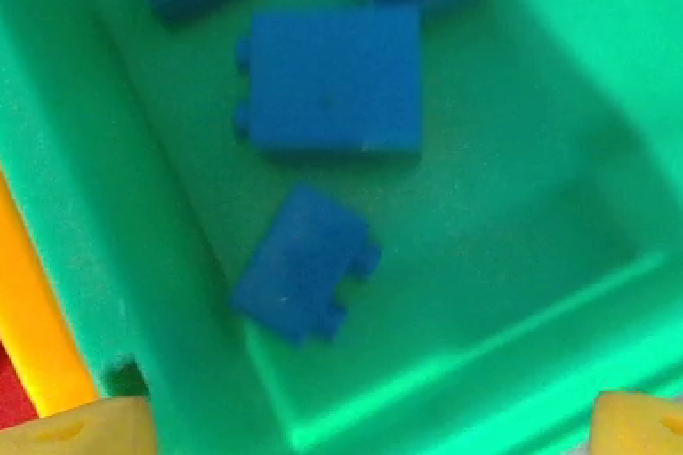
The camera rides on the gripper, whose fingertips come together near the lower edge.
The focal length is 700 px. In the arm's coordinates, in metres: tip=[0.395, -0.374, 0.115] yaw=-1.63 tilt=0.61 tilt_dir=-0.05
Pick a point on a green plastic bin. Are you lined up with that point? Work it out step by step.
Green plastic bin: at (671, 100)
Spot straight below the gripper: (371, 364)
Offset right in the picture: about 0.057 m
Offset up in the picture: about 0.054 m
Picture right, in the arm's axes = (cos(yaw), sin(yaw)) = (cos(-1.63), sin(-1.63)) = (-0.059, -0.998)
Picture up, in the arm's axes = (-sin(yaw), cos(yaw)) = (0.998, -0.059)
Move = offset right * picture right + offset up * picture up = 0.057 * (-0.059, -0.998) + 0.054 * (0.998, -0.059) = (0.051, -0.060) m
New position = tip + move = (0.395, -0.374) + (0.051, -0.060) = (0.446, -0.434) m
Length of the move = sqrt(0.051^2 + (-0.060)^2) = 0.079 m
Lined up (within 0.02 m)? 0.079 >= 0.02, so no
